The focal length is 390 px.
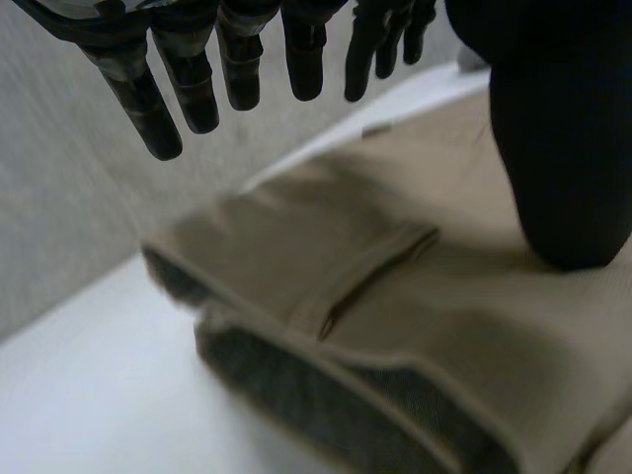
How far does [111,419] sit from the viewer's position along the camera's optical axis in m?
0.24

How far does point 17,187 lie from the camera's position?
47.5 cm

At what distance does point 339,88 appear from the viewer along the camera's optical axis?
2.407 ft

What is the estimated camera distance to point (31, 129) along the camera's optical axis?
0.48 meters

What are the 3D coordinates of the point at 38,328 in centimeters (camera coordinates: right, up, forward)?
(-34.4, -10.9, 47.4)

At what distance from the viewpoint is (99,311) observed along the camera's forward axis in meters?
0.42

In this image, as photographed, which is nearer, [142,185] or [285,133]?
[142,185]

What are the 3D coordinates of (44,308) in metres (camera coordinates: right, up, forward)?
(-0.360, -0.090, 0.508)

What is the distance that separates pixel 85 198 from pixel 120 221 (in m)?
0.05

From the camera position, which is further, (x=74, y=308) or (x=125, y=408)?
(x=74, y=308)

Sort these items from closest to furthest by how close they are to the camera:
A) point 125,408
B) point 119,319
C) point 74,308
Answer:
point 125,408 < point 119,319 < point 74,308

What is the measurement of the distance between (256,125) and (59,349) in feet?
1.41

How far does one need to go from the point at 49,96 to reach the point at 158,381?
425 millimetres

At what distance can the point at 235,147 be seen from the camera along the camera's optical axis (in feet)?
2.07

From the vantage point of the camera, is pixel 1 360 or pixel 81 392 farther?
pixel 1 360

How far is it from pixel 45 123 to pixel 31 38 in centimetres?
10.0

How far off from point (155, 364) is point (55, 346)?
192 mm

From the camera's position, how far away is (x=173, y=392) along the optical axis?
0.779 ft

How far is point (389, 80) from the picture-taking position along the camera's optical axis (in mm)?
800

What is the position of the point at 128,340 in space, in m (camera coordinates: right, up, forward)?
(-0.158, -0.084, 0.324)

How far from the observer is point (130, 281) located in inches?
18.18

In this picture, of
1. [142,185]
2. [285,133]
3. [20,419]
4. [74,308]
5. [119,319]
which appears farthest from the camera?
[285,133]

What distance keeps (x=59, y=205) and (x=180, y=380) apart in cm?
38.4
